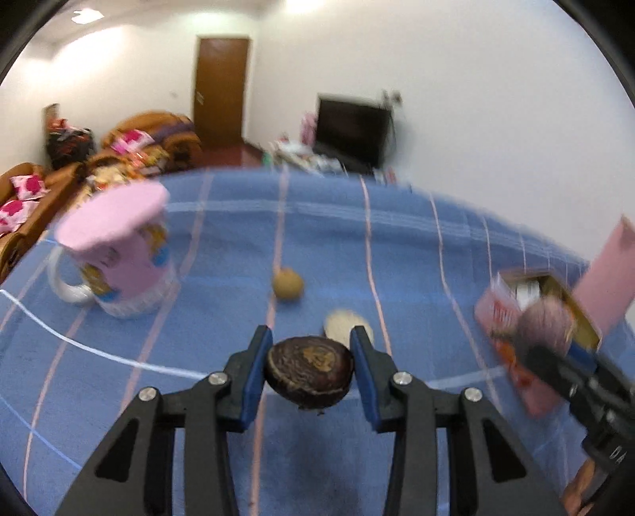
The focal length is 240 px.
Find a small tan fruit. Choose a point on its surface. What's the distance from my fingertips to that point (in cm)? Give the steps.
Where the fingertips would meet: at (310, 335), depth: about 13.1 cm
Small tan fruit: at (287, 283), depth: about 19.0 cm
Forward = object depth - fingertip depth = 19.0 - 13.1 = 5.9 cm
Right of the fingertips: about -1.7 cm
Down from the fingertips: about -2.5 cm
Straight-line distance = sqrt(forward^2 + right^2 + down^2) = sqrt(5.9^2 + (-1.7)^2 + (-2.5)^2) = 6.6 cm
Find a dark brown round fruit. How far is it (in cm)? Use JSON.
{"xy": [309, 371], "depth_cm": 9.3}
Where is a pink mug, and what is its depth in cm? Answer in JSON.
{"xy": [115, 237], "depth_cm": 11.3}
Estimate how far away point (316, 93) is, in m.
1.868
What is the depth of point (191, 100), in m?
2.760
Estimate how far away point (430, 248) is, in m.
0.249
